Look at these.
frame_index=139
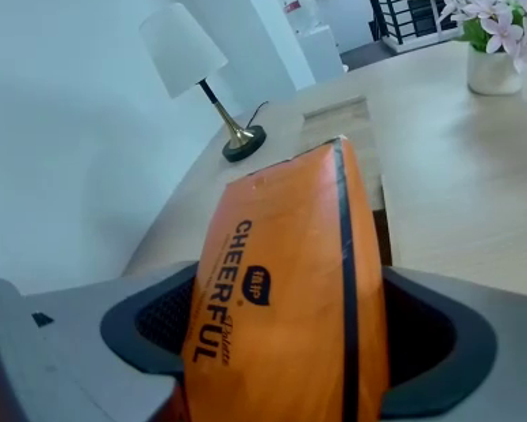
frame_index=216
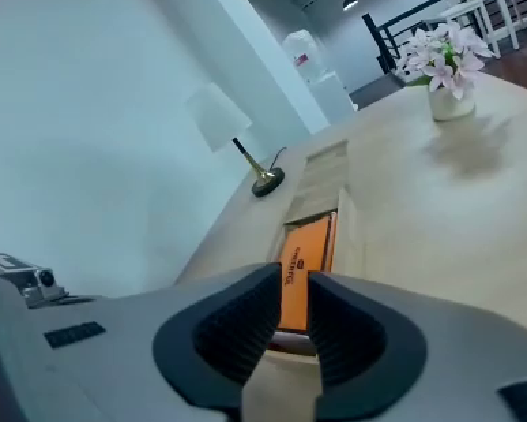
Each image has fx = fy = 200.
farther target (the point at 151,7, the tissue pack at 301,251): The point at 151,7
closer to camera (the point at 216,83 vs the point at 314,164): The point at 314,164
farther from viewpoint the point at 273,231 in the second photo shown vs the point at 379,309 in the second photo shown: The point at 273,231 in the second photo shown
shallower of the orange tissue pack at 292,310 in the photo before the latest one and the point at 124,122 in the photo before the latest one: The orange tissue pack at 292,310 in the photo before the latest one
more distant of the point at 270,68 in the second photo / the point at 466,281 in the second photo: The point at 270,68 in the second photo
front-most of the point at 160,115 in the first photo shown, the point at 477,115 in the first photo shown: The point at 477,115 in the first photo shown
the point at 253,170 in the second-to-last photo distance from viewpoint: 18 inches
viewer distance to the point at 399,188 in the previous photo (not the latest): 9 inches
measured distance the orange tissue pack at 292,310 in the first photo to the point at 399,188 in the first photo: 9 inches
